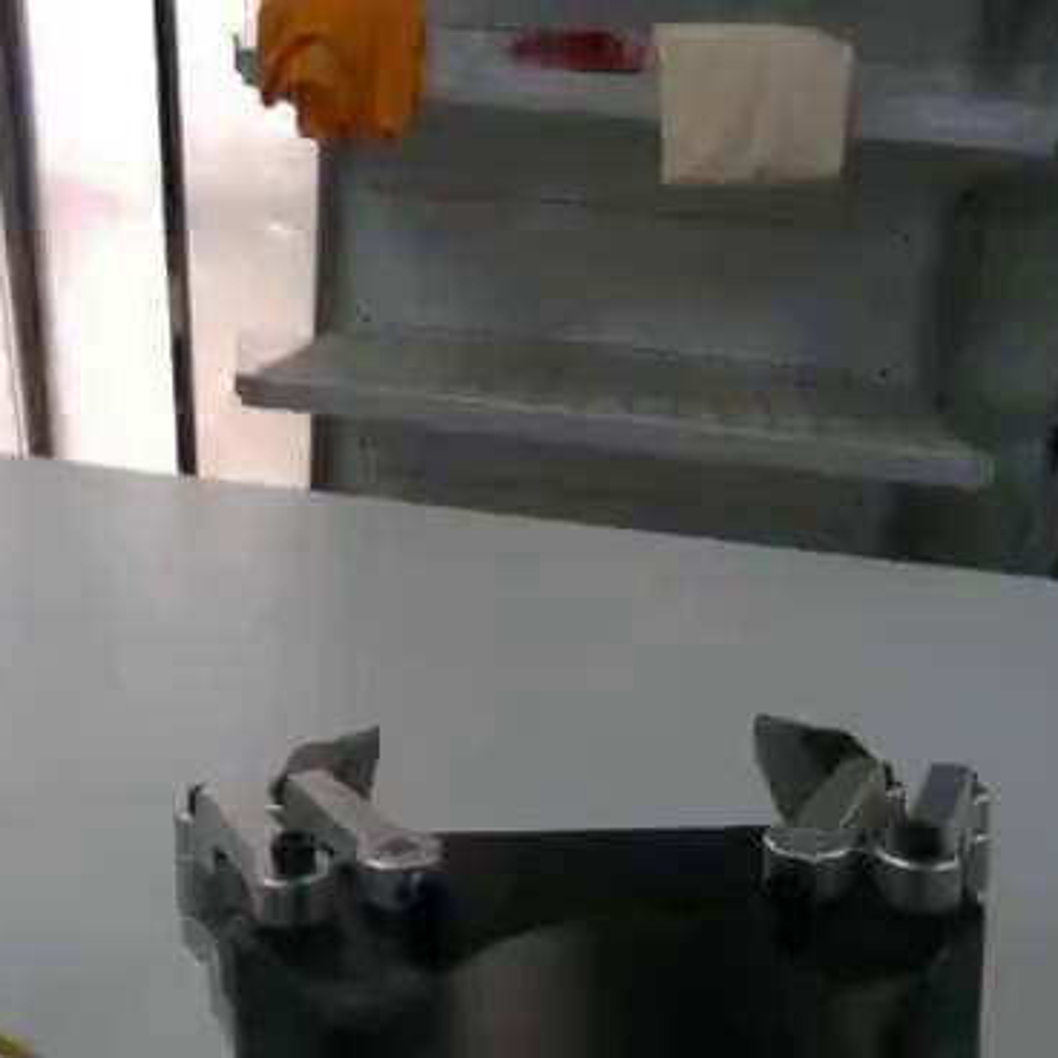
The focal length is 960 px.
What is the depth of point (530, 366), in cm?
130.2
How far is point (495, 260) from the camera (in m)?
1.437
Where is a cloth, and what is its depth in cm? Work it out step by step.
Location: (754, 79)
Endpoints: (662, 103), (849, 103)
Span in pixels = 849 - 662 = 187 px
Actual span ≈ 19.3 cm
Distance = focal length × actual span / span in pixels = 960 × 19.3 / 187 = 99.1 cm
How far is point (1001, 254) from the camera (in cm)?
130.1
